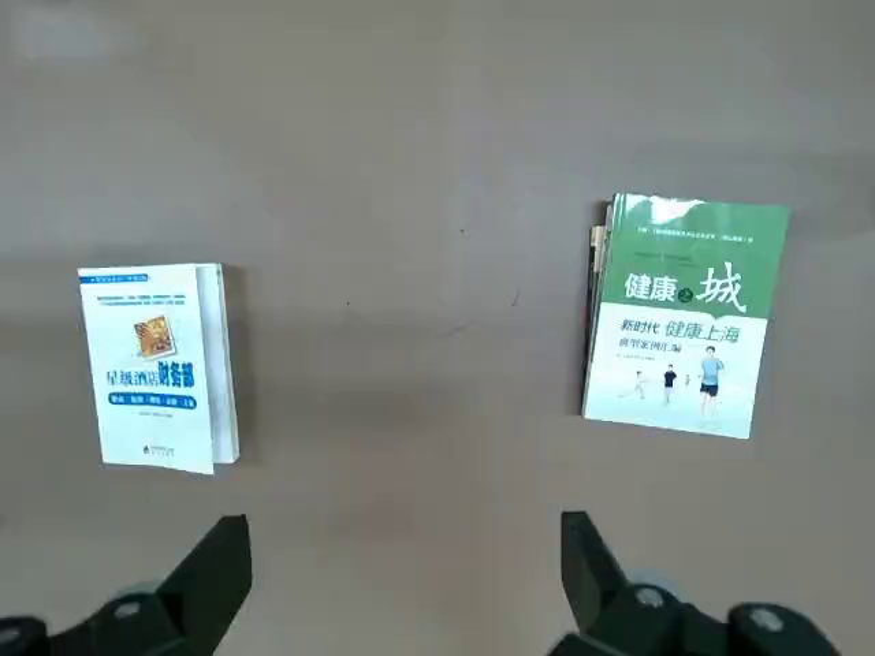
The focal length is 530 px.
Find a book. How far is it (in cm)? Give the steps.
Location: (156, 320)
Edge pixels: (150, 267), (169, 467)
Span in the image = sqrt((169 - 150)^2 + (467 - 267)^2) = 201 px
Actual span ≈ 23.4 cm
Distance from the camera = focal length * actual span / span in the image = 530 * 23.4 / 201 = 61.7 cm
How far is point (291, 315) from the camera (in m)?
0.62
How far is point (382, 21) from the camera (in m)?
0.57
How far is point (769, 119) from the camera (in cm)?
55.4
